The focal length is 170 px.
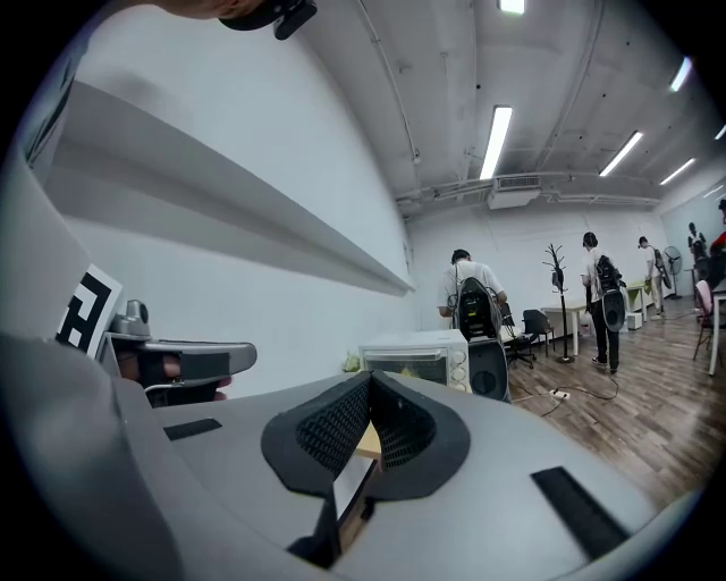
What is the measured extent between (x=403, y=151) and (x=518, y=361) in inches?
146.33

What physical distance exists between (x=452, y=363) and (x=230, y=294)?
73.4cm

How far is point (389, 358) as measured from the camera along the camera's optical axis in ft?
2.06

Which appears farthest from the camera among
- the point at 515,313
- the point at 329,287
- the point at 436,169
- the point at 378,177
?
the point at 515,313

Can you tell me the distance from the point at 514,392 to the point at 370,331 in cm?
209.5

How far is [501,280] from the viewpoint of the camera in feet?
9.47

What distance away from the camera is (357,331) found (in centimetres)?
109.4

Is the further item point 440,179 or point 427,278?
point 427,278

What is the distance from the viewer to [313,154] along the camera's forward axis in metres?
0.57

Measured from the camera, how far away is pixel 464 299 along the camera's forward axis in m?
1.12

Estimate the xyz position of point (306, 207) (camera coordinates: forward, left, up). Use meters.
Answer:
(0.500, 0.193, 0.260)

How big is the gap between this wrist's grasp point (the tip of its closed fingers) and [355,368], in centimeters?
84.2

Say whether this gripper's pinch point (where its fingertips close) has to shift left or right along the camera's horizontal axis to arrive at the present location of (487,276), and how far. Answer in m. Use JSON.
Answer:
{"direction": "right", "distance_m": 0.942}

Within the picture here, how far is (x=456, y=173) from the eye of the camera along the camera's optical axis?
243.9cm

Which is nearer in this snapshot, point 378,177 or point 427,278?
point 378,177

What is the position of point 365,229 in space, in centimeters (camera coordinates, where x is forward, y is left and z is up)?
(102.0, 0.9, 36.1)

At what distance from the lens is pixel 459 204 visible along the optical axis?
328.0 centimetres

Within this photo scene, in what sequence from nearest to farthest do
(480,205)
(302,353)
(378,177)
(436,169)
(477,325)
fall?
1. (302,353)
2. (477,325)
3. (378,177)
4. (436,169)
5. (480,205)

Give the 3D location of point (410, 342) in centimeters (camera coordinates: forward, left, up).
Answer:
(66.4, -17.3, -21.7)

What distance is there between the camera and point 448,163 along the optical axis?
225.2cm

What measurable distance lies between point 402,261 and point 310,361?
1.86 meters

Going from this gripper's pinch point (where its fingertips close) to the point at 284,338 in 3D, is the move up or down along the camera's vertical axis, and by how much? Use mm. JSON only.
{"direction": "down", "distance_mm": 122}

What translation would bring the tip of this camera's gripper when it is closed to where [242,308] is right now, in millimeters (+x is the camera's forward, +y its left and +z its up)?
(312, 345, -2)

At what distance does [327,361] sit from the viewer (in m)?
0.75

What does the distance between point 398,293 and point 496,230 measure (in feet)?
8.53

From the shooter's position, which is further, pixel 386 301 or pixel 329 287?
pixel 386 301

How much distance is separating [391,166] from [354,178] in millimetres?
1651
